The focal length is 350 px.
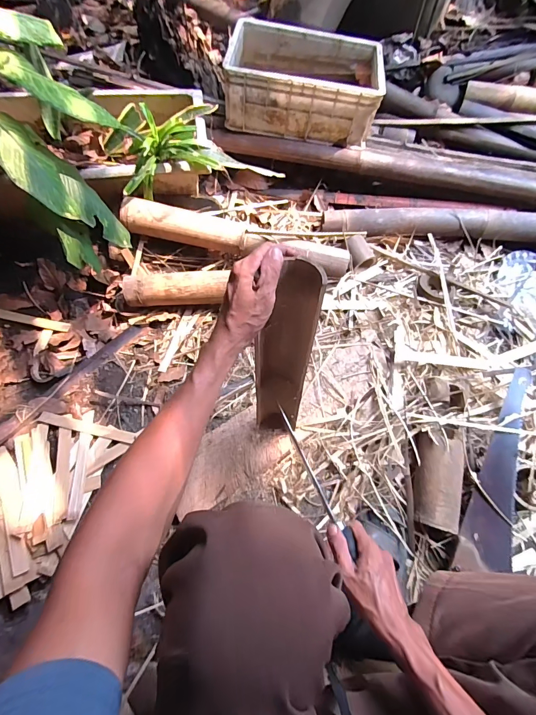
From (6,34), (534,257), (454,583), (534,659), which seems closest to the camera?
(534,659)

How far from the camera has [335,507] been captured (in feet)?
2.268

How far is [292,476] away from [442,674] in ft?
1.232

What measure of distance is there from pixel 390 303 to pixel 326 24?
0.903 metres

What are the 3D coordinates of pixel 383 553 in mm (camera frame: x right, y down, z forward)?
(152, 259, 463)

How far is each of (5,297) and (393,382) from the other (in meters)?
0.982

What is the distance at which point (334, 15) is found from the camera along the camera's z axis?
105.7cm

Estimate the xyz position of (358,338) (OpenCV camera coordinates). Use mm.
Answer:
(205, -42, 799)

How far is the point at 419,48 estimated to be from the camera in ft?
3.766

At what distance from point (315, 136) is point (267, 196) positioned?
199 millimetres

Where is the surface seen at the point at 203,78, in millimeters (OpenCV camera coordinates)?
(-193, -827, 1044)

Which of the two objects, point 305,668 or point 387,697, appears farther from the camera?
point 387,697

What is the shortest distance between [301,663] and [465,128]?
1.369 m

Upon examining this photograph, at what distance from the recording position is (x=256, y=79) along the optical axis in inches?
34.10

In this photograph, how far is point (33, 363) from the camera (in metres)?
0.814

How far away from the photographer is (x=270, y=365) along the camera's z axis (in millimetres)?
563

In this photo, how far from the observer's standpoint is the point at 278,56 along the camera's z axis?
99.3cm

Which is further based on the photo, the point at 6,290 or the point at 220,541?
the point at 6,290

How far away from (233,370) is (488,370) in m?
0.581

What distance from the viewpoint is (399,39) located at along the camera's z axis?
3.662 ft

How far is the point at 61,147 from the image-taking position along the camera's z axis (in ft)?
2.739

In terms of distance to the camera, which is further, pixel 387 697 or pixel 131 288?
pixel 131 288

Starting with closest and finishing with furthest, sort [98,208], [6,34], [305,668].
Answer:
[305,668]
[6,34]
[98,208]
